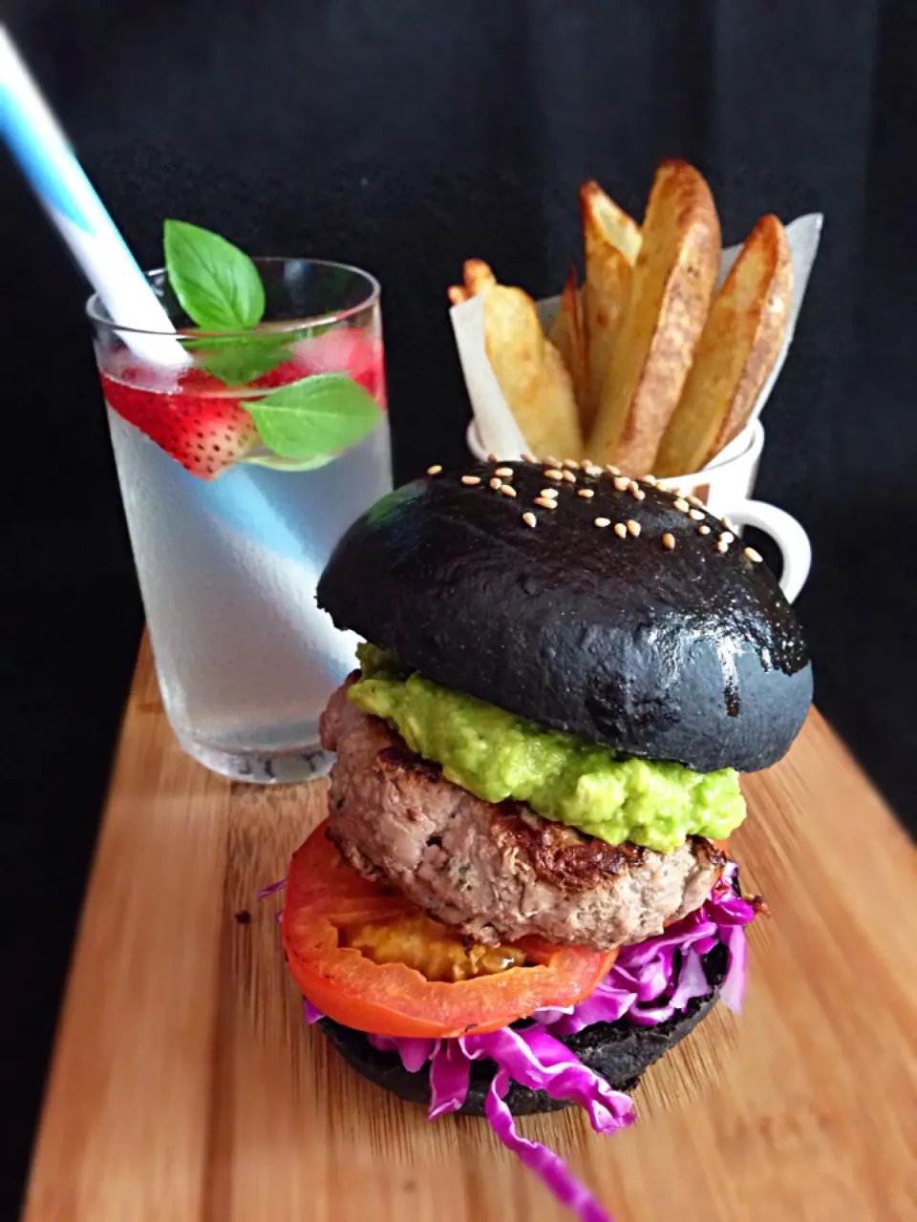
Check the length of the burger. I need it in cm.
12.7 centimetres
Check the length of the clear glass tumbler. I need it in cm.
13.0 centimetres
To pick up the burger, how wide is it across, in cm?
8.1 centimetres
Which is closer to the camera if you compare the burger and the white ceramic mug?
The burger
